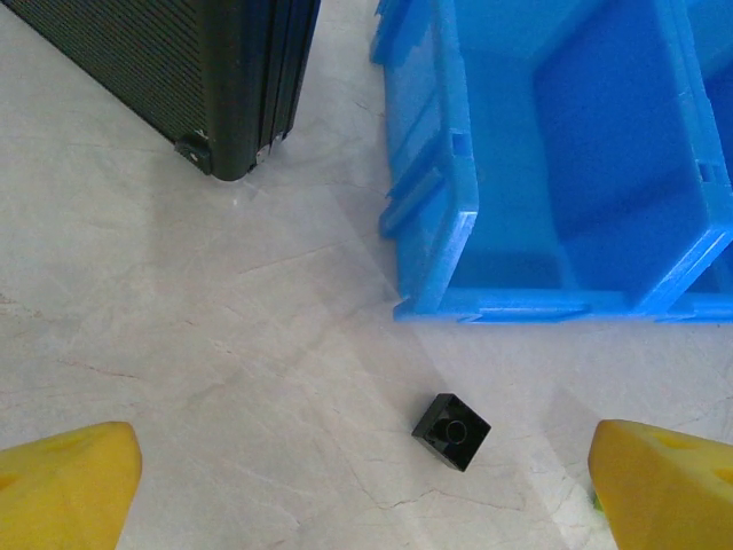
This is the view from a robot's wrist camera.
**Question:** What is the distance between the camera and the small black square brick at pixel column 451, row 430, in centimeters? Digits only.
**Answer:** 26.0

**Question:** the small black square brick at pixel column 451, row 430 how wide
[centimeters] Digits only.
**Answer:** 3.5

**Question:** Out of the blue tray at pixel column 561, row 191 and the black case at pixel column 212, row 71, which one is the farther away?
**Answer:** blue tray

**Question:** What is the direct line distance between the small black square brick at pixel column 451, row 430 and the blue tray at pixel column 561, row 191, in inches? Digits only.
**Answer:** 7.6

